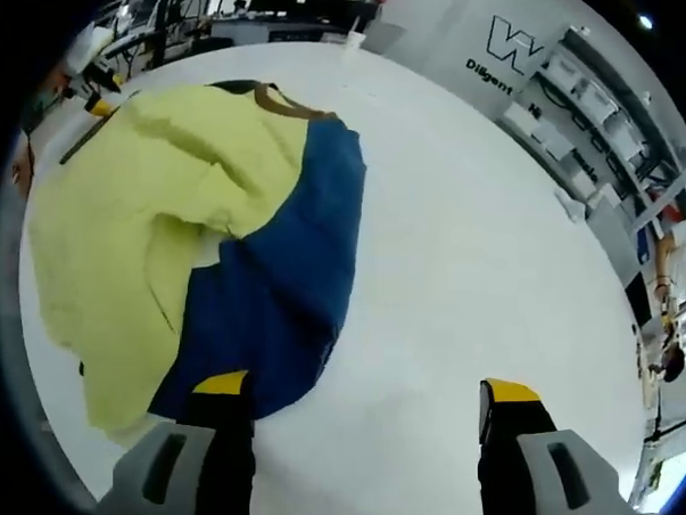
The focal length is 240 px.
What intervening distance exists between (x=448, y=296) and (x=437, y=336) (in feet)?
0.12

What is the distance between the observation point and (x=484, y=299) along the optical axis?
0.19 m

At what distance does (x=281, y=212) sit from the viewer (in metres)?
0.17

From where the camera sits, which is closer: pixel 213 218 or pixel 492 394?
pixel 492 394

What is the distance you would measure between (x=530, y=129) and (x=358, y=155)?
1.96 metres

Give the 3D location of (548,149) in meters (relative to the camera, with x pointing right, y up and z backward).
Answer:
(1.711, 0.960, -1.327)

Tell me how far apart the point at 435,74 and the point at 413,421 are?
9.008 feet

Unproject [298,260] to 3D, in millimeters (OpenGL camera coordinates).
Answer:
(-27, -2, -147)

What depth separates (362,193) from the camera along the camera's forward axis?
206mm

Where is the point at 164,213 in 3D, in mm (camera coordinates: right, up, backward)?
(-135, 34, -142)

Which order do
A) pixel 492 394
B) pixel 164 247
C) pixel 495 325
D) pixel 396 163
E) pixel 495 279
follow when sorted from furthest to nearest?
pixel 396 163
pixel 495 279
pixel 495 325
pixel 164 247
pixel 492 394

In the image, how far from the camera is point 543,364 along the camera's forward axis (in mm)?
170

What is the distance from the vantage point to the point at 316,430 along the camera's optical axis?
0.353 feet

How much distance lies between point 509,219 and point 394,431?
1.026ft

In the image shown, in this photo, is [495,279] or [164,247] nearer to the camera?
[164,247]

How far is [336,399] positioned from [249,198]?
5.86 inches

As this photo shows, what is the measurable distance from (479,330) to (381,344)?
3.63 inches

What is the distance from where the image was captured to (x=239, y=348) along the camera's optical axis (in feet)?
0.38

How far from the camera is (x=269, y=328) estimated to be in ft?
0.41

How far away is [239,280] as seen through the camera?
5.34 inches

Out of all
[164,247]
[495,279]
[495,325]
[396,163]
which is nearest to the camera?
[164,247]

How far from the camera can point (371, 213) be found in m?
0.20

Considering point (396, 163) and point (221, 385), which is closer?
point (221, 385)
